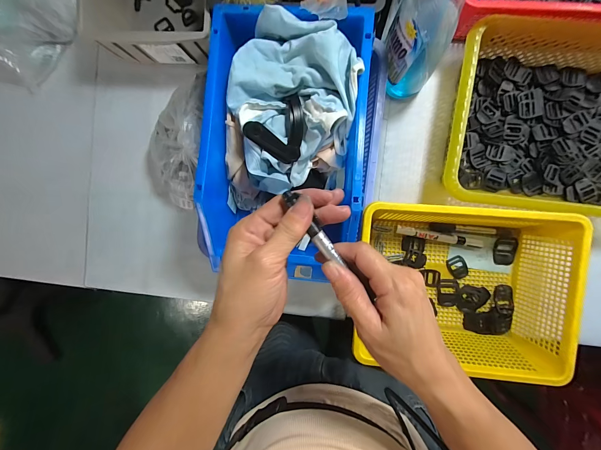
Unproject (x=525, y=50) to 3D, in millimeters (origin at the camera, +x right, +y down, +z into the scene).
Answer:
(342, -266, 424)

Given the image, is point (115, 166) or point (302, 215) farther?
point (115, 166)

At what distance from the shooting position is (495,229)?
0.469 meters

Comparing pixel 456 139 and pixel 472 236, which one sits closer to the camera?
pixel 456 139

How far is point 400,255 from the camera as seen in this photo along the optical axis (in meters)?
0.490

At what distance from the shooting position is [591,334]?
523 mm

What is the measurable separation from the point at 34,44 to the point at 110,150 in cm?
22.6

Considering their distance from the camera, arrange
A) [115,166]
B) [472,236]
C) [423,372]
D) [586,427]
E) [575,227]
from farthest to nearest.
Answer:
[586,427] > [115,166] > [472,236] > [575,227] > [423,372]

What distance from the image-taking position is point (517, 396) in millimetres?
1042

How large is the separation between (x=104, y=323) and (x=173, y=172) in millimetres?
1546

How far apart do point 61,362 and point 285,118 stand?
186.3cm

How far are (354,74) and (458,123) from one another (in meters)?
0.179

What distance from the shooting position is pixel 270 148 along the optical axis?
0.361 m

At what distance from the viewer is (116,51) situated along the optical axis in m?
0.479

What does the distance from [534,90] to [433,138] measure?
6.41 inches

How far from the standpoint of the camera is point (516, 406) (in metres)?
1.065

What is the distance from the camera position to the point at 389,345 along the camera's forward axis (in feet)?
0.617

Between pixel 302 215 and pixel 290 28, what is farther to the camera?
pixel 290 28

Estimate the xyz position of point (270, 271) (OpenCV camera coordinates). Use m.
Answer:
(-0.021, 0.031, 0.189)

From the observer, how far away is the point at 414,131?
1.577 feet

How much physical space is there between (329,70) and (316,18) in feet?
0.215

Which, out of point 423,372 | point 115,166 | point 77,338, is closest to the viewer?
point 423,372

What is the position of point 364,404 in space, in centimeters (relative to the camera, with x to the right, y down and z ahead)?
(8.0, 22.4, 34.7)
